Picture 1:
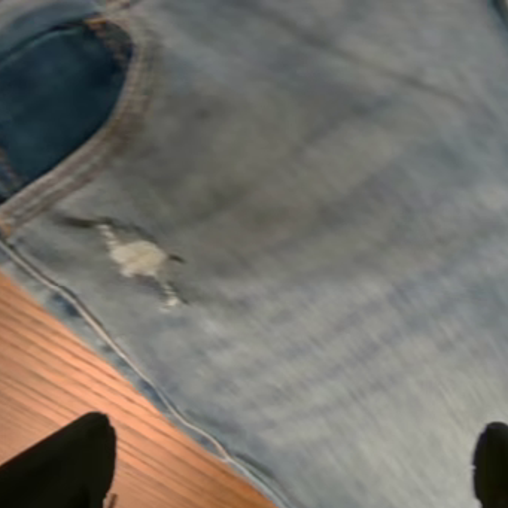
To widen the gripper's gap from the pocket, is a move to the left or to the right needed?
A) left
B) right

B

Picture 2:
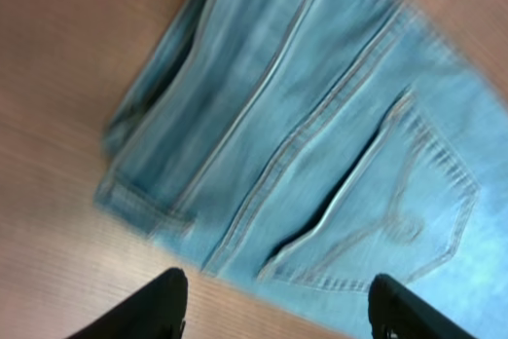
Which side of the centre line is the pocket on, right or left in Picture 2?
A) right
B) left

A

